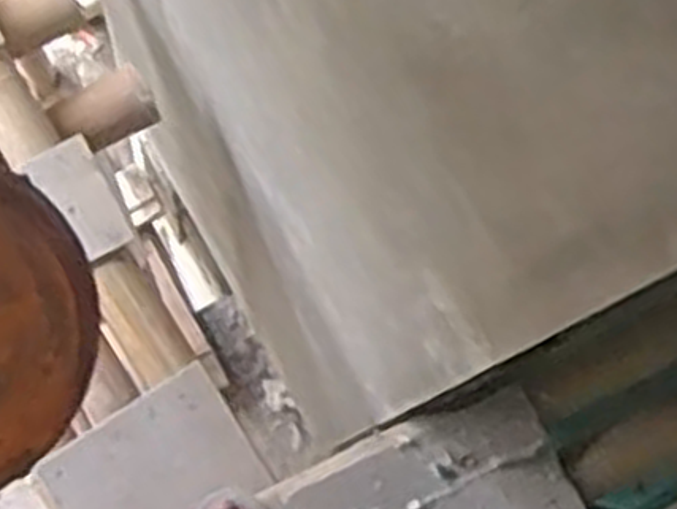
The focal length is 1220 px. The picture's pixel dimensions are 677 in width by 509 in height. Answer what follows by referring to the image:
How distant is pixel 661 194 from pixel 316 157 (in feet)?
2.58

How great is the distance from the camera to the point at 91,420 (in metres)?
1.61

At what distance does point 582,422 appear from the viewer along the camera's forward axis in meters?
1.69

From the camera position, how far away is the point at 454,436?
1540 millimetres

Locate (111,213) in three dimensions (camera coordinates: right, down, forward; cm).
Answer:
(-30.3, -5.5, 160.7)

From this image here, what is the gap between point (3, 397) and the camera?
0.52 m

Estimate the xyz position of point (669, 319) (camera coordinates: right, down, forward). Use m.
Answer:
(0.450, 0.088, 1.707)

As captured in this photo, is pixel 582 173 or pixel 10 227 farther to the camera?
pixel 582 173

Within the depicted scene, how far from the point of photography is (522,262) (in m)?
0.77

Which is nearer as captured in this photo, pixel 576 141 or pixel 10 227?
pixel 10 227

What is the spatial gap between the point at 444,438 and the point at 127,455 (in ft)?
1.33

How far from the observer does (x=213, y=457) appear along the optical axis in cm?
157.0

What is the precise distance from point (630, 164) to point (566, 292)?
0.17 m

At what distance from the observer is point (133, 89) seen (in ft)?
5.58

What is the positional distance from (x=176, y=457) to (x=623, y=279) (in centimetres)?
103.3

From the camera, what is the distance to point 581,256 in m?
0.67

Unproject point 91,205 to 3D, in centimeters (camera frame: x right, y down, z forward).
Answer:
(-33.1, -6.6, 160.9)

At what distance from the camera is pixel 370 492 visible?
4.885ft

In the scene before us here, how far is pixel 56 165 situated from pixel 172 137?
102.0cm

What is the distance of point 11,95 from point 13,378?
1.20 m
